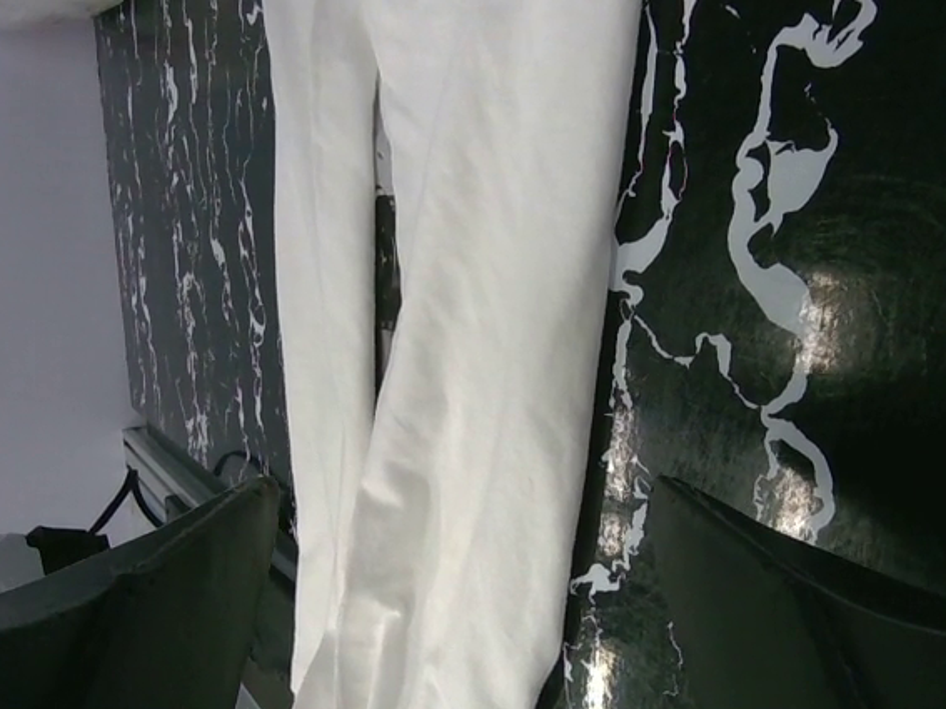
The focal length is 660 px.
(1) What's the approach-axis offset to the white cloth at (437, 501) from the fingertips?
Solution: Close to 6.1 centimeters.
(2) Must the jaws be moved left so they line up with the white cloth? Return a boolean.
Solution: true
